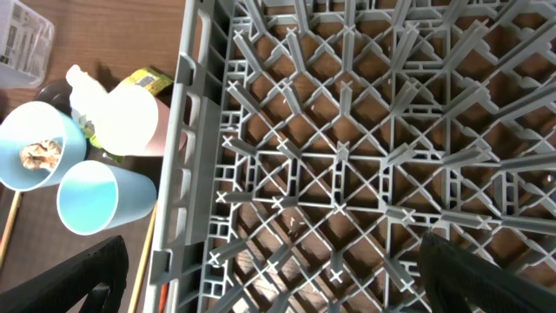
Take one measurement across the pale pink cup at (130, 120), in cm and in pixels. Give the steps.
Real span ≈ 7.6 cm
Opposite edges: (129, 155), (132, 85)
Span in the image = sqrt((132 - 129)^2 + (155 - 85)^2) = 70 px
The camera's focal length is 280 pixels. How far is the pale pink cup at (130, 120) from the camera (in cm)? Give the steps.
Depth = focal length * real span / span in the image = 280 * 7.6 / 70 = 30.4 cm
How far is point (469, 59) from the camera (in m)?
0.305
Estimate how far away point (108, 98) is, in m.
0.308
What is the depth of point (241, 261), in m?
0.332
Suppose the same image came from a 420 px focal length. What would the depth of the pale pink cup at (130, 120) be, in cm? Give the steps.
Depth = focal length * real span / span in the image = 420 * 7.6 / 70 = 45.6 cm
